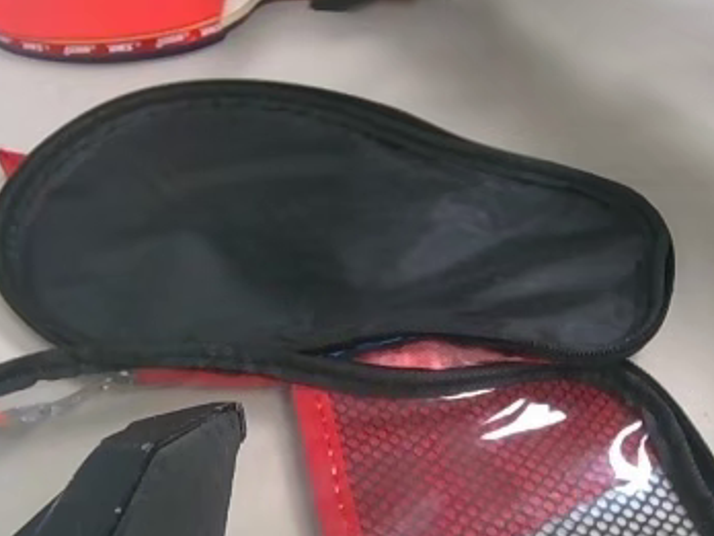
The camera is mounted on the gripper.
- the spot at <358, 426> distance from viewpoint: 25.1 cm
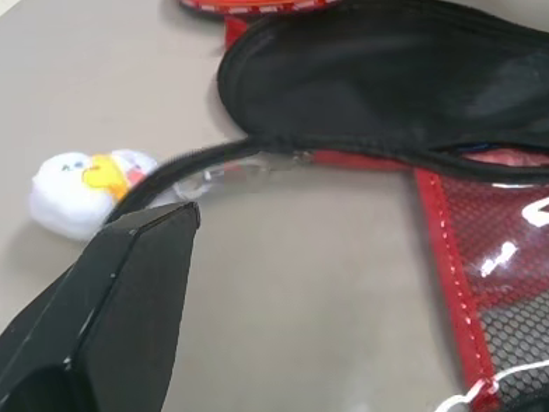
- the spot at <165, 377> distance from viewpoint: 8.8 cm
